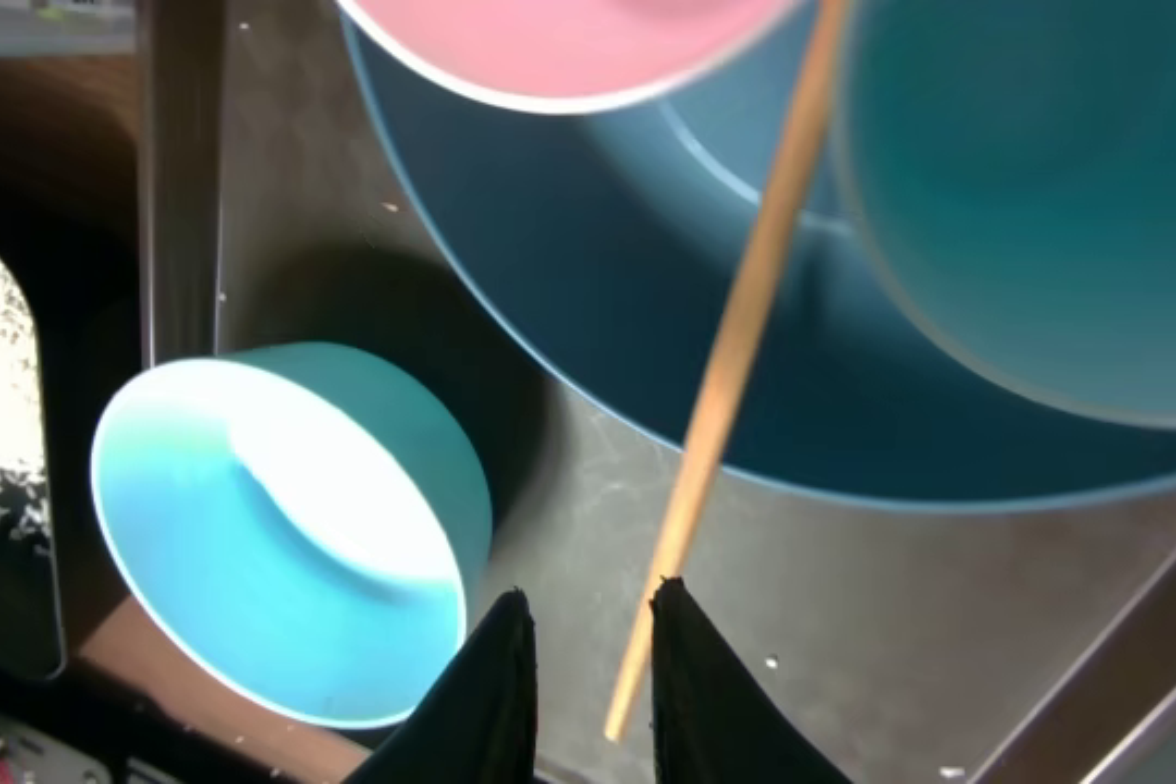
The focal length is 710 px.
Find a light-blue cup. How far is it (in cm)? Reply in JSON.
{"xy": [290, 482], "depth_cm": 24.4}
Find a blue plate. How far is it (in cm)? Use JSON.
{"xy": [591, 210], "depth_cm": 16.1}
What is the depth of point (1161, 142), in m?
0.132
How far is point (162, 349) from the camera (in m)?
0.226
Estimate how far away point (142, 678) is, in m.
0.328
